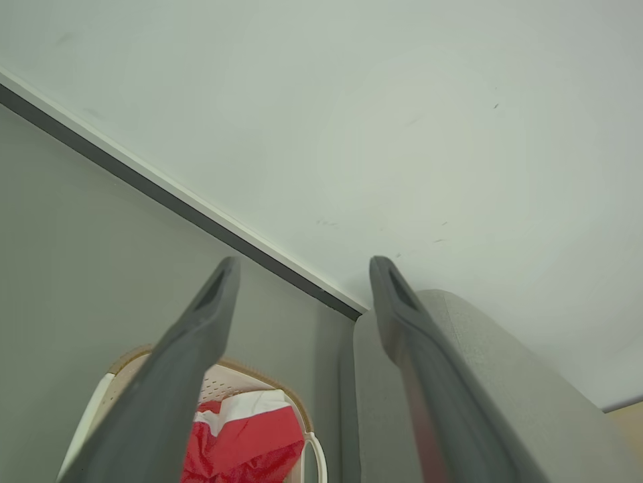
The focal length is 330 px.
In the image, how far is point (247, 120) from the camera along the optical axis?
0.569m

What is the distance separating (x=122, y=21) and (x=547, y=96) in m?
0.692

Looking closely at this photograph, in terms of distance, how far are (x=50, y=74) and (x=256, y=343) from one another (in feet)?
1.984

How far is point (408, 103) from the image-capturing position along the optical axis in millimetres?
561

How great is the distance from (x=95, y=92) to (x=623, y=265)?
120.2cm

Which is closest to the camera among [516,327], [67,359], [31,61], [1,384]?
[1,384]

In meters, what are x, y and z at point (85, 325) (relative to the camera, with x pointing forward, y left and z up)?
(0.451, 0.352, -0.125)

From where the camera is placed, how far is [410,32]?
0.497 meters

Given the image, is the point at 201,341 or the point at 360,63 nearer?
the point at 201,341

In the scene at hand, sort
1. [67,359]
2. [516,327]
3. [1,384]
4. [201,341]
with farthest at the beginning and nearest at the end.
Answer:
[516,327] > [67,359] > [1,384] > [201,341]

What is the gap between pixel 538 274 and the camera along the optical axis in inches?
32.28

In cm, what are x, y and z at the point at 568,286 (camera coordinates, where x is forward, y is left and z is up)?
(84.5, -64.0, -11.5)

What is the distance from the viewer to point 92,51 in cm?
49.0

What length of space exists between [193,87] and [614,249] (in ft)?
3.188

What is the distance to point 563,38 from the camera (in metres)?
0.505

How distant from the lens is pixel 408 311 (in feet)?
0.292

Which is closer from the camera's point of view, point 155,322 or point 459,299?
point 155,322

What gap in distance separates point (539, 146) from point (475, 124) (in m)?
0.139

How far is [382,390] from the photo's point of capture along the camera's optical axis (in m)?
0.584

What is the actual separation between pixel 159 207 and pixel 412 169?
0.519 metres

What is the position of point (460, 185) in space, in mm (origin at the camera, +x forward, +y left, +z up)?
(662, -278, 112)

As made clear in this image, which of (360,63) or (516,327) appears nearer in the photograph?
(360,63)

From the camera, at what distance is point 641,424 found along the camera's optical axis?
3.224 ft
